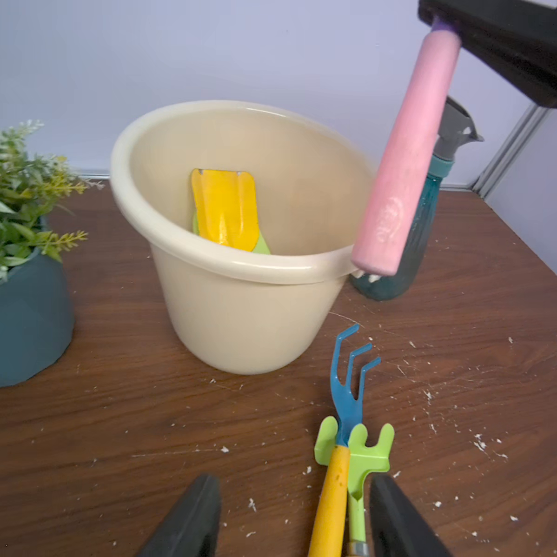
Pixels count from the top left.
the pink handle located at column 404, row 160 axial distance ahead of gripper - 0.099 m.
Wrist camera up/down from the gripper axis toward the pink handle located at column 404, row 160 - Up.
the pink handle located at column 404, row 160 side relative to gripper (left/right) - Right.
